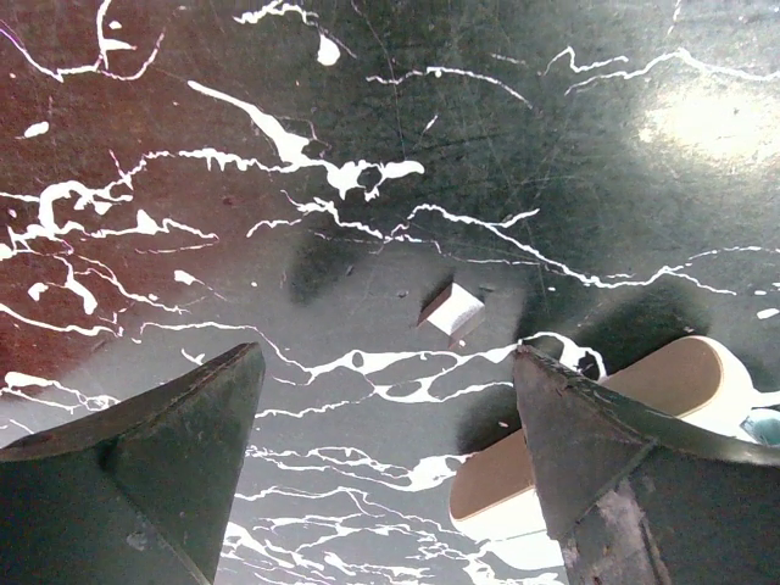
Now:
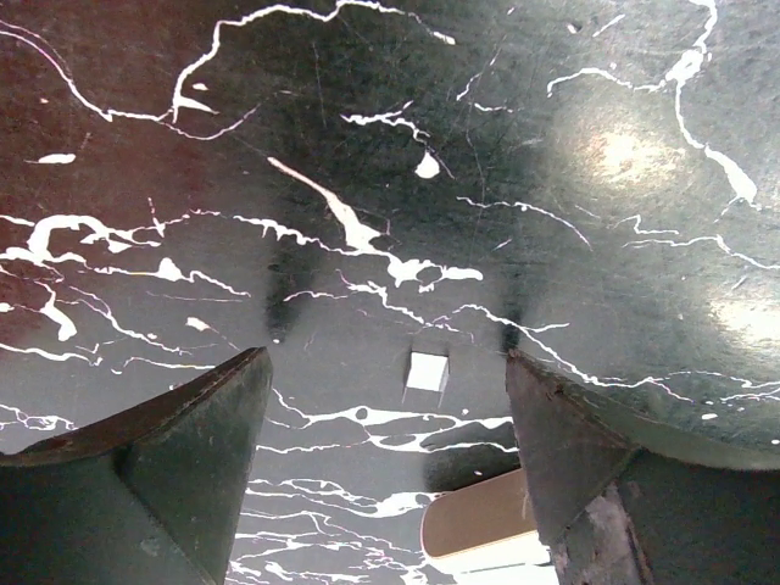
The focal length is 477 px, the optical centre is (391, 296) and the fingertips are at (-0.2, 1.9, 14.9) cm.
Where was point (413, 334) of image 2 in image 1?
[377, 253]
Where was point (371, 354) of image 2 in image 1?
[343, 284]
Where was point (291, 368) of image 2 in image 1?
[277, 313]
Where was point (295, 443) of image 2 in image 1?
[306, 403]
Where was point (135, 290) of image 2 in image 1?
[127, 250]
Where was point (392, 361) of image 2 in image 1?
[366, 289]
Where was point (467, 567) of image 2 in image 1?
[502, 534]
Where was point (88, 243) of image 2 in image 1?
[80, 208]
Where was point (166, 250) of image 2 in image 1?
[138, 202]
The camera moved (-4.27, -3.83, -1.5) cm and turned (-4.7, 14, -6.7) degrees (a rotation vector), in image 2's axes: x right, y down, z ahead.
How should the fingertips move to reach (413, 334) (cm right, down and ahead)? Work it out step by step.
Match in image 1: (377, 253)
Lens distortion: small
Without the rotation = (377, 253) rotated by (4.7, -14, 6.7) degrees = (264, 202)
Parallax in x = 264 − 413 = -149 px
Pixels from centre = 264 − 391 = -127 px
Depth = (focal length × move right − pixels from centre × move ahead) / parallax = (477 × (-4.27) − (-127) × (-1.5)) / (-149) = (-2036.79 − 190.5) / (-149) = -2227.29 / (-149) = 14.9 cm
Right of the camera = (x − centre x) × depth / focal length = (413 − 391) × 14.9 / 477 = 0.7 cm
Down from the camera = (y − centre y) × depth / focal length = (334 − 296) × 14.9 / 477 = 1.2 cm
From the fingertips = (right, down, depth) − fingertips = (0.7, 1.2, 14.9) − (-0.2, 1.9, 14.9) = (0.9, -0.7, 0.0) cm
Between the fingers? maybe
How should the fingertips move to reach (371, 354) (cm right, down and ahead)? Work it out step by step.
Match in image 1: (343, 284)
Lens distortion: small
Without the rotation = (343, 284) rotated by (4.7, -14, 6.7) degrees = (224, 230)
Parallax in x = 224 − 371 = -147 px
Pixels from centre = 224 − 391 = -167 px
Depth = (focal length × move right − pixels from centre × move ahead) / parallax = (477 × (-4.27) − (-167) × (-1.5)) / (-147) = (-2036.79 − 250.5) / (-147) = -2287.29 / (-147) = 15.6 cm
Right of the camera = (x − centre x) × depth / focal length = (371 − 391) × 15.6 / 477 = -0.7 cm
Down from the camera = (y − centre y) × depth / focal length = (354 − 296) × 15.6 / 477 = 1.9 cm
From the fingertips = (right, down, depth) − fingertips = (-0.7, 1.9, 15.6) − (-0.2, 1.9, 14.9) = (-0.5, 0.0, 0.7) cm
Between the fingers? yes
